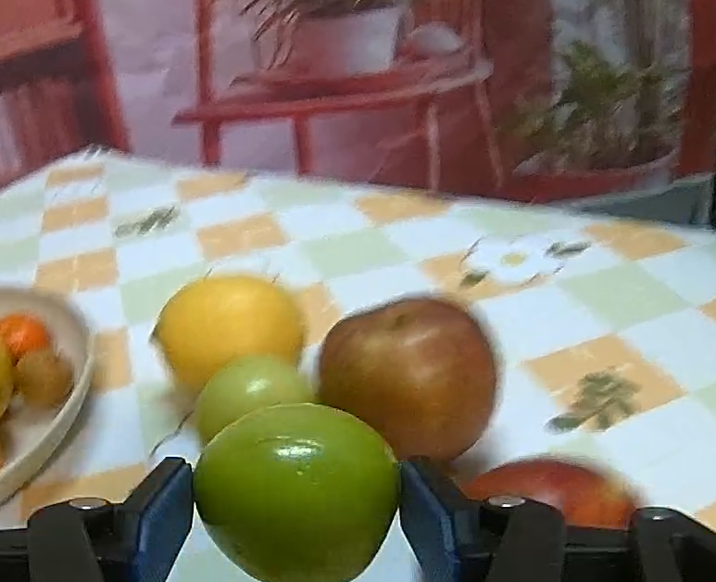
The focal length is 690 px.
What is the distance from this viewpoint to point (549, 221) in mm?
425

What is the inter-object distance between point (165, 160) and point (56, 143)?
145 millimetres

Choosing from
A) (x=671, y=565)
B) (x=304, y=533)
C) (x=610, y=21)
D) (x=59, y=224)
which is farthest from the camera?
(x=610, y=21)

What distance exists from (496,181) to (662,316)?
747 mm

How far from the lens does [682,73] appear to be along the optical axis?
1055 millimetres

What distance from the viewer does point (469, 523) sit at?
0.101m

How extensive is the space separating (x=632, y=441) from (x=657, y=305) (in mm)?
107

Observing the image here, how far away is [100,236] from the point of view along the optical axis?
1.499ft

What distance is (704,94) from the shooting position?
1.086 meters

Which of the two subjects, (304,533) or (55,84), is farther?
(55,84)

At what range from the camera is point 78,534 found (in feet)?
0.271

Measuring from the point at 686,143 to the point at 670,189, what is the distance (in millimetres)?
91

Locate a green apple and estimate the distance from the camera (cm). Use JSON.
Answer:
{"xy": [297, 494], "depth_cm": 12.5}

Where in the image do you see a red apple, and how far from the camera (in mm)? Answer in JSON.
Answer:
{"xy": [408, 376], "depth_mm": 221}

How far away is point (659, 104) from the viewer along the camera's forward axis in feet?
3.513

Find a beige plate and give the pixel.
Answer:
(42, 431)

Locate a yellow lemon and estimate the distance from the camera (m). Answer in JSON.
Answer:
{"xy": [229, 327], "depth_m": 0.263}

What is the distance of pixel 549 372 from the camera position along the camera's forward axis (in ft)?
0.960

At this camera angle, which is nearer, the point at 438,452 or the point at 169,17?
the point at 438,452

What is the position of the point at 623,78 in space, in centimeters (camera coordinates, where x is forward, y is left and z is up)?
(103.0, -43.7, 34.2)

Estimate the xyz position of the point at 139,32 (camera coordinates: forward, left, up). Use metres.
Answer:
(0.779, 0.263, 0.320)
